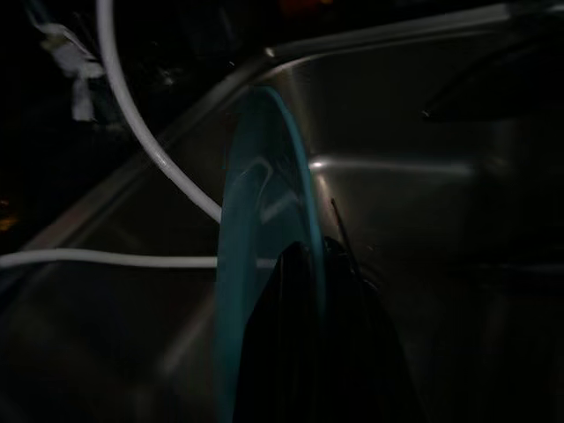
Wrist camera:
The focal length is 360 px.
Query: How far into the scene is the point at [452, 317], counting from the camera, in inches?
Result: 14.8in
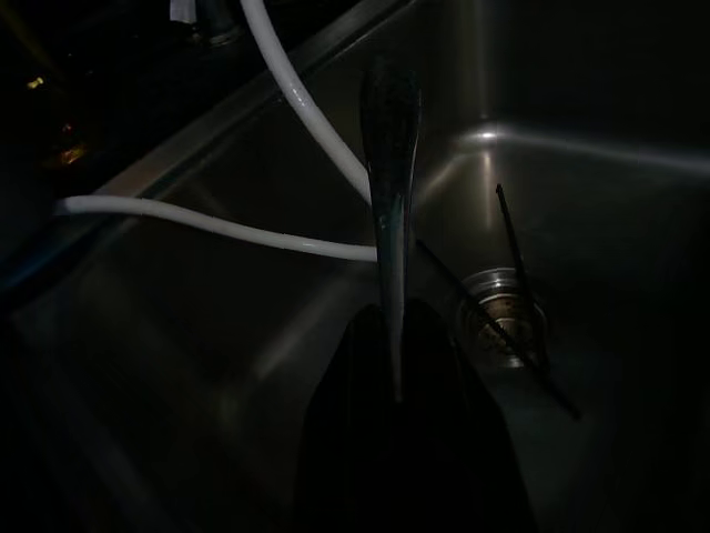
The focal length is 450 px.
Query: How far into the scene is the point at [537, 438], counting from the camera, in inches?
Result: 13.2in
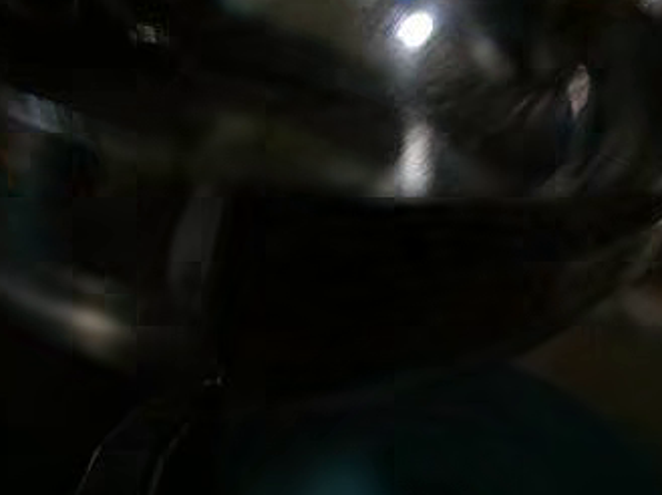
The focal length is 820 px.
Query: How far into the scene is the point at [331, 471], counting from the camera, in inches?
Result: 15.1in
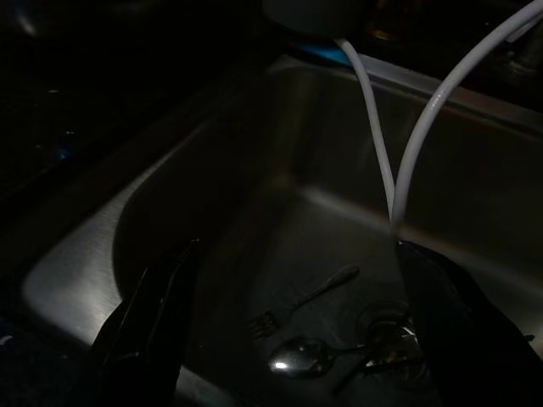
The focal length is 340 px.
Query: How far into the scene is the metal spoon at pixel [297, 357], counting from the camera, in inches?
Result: 14.5in
